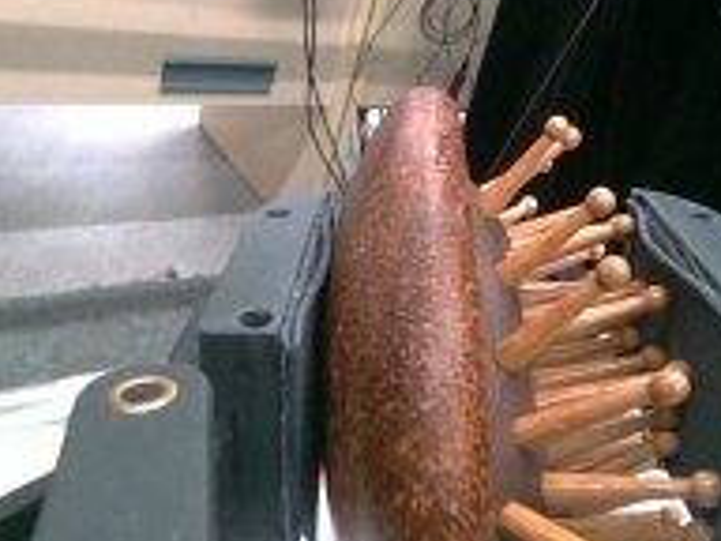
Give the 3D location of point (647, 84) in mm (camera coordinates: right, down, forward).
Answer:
(500, -323, 1373)

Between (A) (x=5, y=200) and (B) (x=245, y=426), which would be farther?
(A) (x=5, y=200)

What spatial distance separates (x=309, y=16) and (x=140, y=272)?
0.559 meters

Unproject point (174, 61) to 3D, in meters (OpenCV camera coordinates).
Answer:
(-0.312, -0.352, 1.368)

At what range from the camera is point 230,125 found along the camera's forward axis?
1.947 meters

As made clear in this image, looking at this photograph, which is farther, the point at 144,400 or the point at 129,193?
the point at 129,193

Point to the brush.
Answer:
[411,396]

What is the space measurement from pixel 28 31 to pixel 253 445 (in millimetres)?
1299

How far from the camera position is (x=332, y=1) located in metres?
1.428

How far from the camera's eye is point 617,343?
3.70 inches

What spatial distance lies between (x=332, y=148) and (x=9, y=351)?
0.705 meters

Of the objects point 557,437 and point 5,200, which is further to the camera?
point 5,200

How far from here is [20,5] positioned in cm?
119.1

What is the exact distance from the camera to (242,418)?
0.080 metres

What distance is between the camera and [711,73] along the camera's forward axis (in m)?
1.331

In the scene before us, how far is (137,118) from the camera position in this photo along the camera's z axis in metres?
2.031

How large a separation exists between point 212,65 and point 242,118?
1.575 feet

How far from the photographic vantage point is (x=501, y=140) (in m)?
1.426
